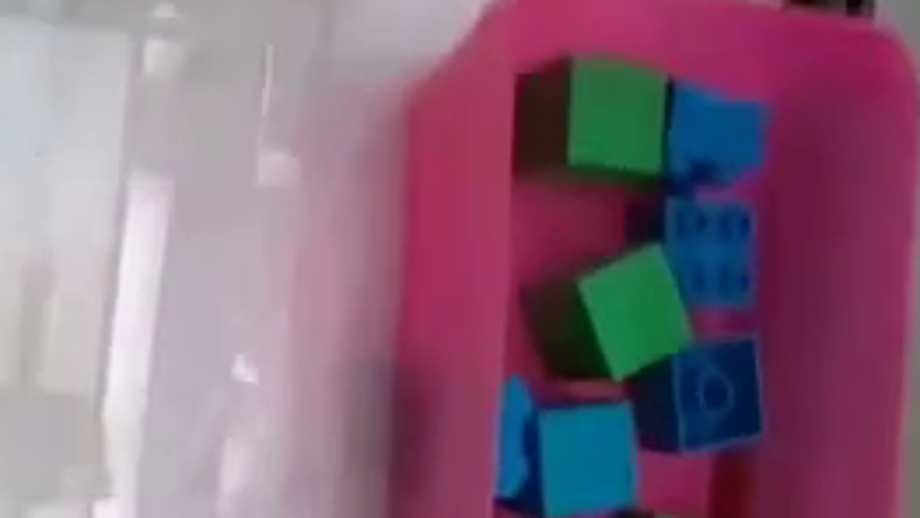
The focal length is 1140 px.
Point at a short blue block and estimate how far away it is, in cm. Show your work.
Pixel: (578, 435)
Endpoints: (580, 407), (580, 516)
Size in pixels = 516 - 407 = 109 px
Actual size ~ 3.0 cm
Depth = focal length * actual size / size in pixels = 1140 * 3.0 / 109 = 31.4 cm
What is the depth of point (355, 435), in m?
0.318
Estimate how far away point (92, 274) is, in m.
0.288
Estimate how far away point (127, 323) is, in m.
0.292
